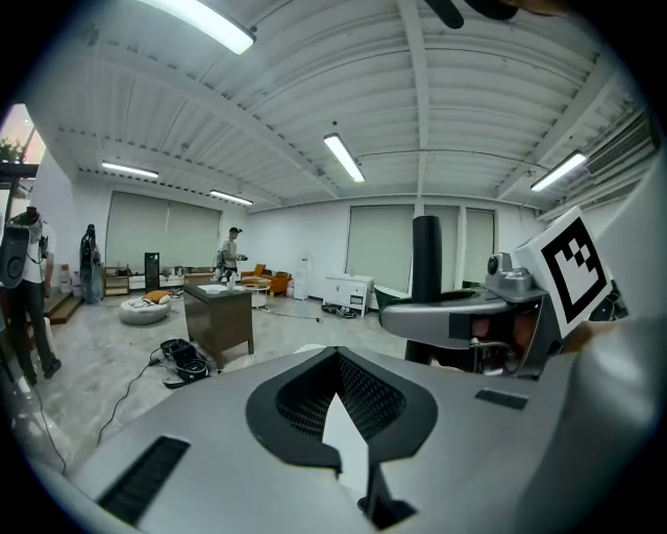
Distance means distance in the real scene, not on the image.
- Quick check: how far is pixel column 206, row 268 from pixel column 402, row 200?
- Around 604.7 cm.
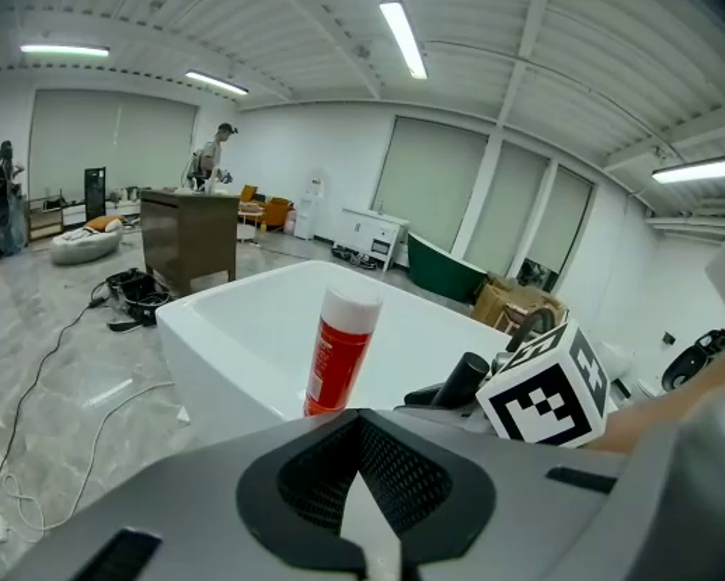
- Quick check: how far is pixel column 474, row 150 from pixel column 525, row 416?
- Around 388.0 cm.
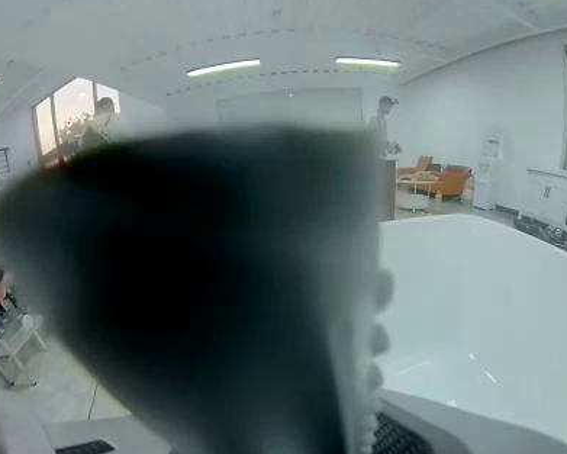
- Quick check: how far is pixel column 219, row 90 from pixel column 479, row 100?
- Around 519.7 cm.
